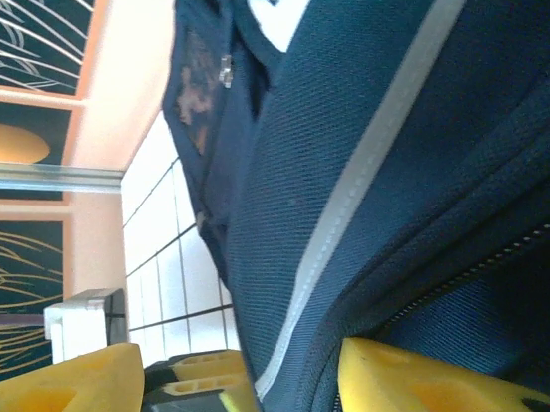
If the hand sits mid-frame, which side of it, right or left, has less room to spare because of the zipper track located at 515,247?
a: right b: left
a: right
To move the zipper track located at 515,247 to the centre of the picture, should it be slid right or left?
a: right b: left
b: left
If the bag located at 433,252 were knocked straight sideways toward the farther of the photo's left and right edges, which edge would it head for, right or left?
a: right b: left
b: left
